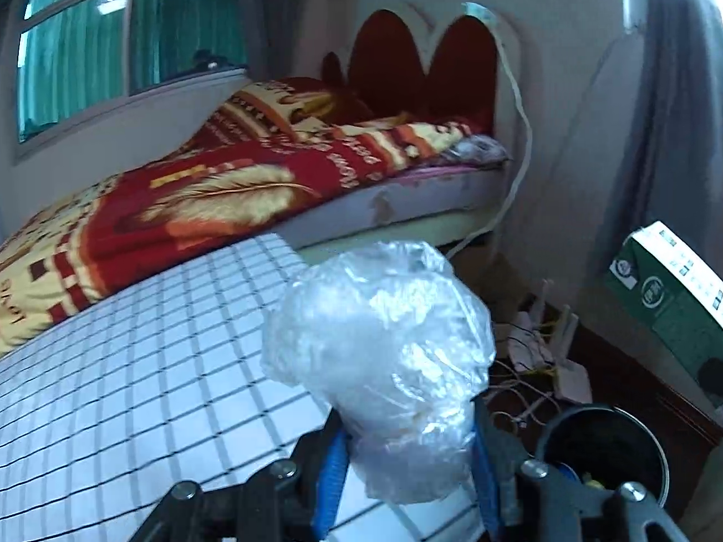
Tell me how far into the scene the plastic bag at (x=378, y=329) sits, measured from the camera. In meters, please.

About 0.09 meters from the camera.

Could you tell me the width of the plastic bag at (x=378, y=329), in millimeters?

Something like 70 millimeters.

